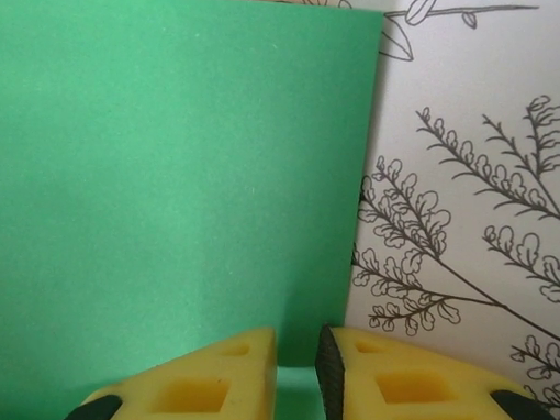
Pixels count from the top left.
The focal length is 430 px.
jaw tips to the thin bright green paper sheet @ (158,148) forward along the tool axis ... 1.3 centimeters
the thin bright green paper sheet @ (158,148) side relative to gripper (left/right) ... left
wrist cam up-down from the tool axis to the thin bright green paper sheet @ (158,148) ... up by 4.1 centimeters
